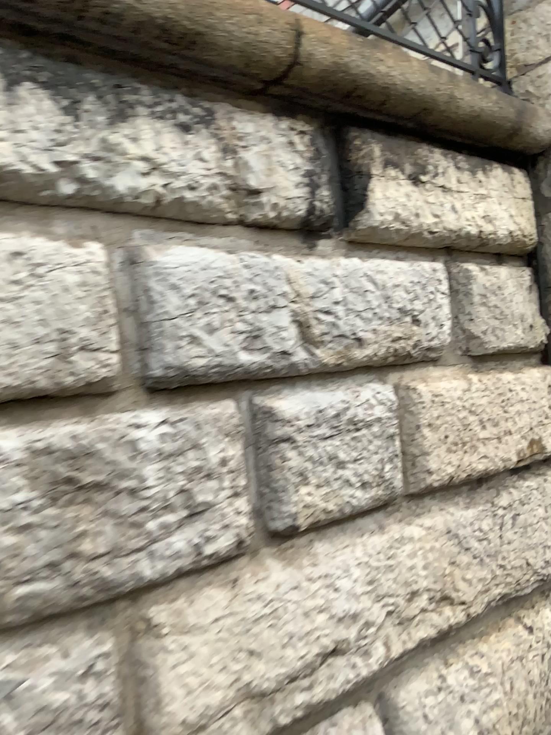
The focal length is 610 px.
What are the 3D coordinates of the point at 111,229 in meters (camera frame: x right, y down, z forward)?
(-0.40, -0.32, 1.49)

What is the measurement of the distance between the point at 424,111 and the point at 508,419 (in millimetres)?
1173

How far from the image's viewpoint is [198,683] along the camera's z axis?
1.43 metres

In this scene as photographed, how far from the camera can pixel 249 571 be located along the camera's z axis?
160 cm

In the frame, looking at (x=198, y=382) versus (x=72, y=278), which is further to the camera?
(x=198, y=382)

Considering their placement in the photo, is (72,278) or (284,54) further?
(284,54)

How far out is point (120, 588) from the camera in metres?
1.36

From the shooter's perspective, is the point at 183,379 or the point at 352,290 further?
the point at 352,290

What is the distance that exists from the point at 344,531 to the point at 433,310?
844 millimetres

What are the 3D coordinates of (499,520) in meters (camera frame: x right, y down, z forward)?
(0.84, 0.59, 2.26)

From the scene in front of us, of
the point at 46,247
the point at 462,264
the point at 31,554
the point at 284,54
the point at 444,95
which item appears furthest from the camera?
the point at 462,264

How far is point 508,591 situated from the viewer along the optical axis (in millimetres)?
2266

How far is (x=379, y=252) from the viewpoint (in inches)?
84.4

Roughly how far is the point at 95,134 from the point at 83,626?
1104 millimetres

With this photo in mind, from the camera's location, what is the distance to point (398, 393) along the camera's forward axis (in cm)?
203

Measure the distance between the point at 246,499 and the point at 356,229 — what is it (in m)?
0.95

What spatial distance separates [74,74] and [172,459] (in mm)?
909

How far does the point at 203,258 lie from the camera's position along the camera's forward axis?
1.57m

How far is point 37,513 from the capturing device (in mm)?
1231

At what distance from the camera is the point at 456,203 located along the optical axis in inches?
90.5

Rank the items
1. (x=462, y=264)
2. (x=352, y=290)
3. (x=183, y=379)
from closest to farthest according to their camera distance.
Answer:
(x=183, y=379)
(x=352, y=290)
(x=462, y=264)

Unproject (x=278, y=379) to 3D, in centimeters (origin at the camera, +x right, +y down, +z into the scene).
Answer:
(1, 6, 178)

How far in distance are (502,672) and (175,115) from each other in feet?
7.02
